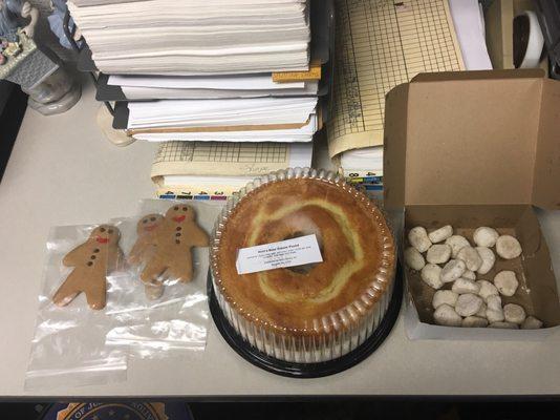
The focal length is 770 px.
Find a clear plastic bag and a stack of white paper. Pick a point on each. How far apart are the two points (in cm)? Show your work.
Clear plastic bag: pixel (73, 313), depth ~ 102.1 cm
Stack of white paper: pixel (208, 86), depth ~ 98.0 cm
Offset in the image plane ~ 34.4 cm
Depth offset = 102.1 - 98.0 = 4.1 cm
Distance = sqrt(offset in the image plane**2 + depth offset**2) = sqrt(34.4**2 + 4.1**2) = 34.6 cm
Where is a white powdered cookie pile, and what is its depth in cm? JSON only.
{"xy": [464, 275], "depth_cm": 99.4}
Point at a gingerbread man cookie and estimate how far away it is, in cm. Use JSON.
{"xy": [90, 268], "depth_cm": 103.5}
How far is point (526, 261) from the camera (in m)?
1.00
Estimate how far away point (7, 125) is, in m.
1.22
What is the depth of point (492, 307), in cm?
96.8
